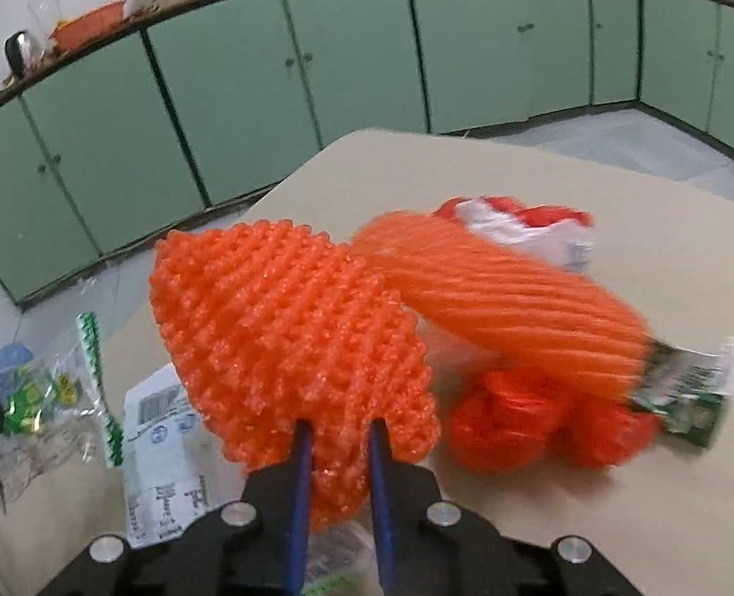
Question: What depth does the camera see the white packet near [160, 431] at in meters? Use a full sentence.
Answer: The distance from the camera to the white packet near [160, 431] is 0.216 m.

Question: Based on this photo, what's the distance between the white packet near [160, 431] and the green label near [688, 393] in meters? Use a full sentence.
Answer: In the real scene, the white packet near [160, 431] and the green label near [688, 393] are separated by 0.285 m, point to point.

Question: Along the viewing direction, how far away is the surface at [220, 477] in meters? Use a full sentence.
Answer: From where the picture was taken, the surface at [220, 477] is about 0.187 m away.

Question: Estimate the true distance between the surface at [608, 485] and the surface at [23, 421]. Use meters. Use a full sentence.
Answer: The actual distance between the surface at [608, 485] and the surface at [23, 421] is close to 0.251 m.

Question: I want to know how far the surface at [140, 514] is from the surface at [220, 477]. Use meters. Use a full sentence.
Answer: The vector from the surface at [140, 514] to the surface at [220, 477] has a length of 0.054 m.

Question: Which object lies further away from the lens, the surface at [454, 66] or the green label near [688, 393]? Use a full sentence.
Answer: Between the surface at [454, 66] and the green label near [688, 393], the one lying at greater depth is the surface at [454, 66].

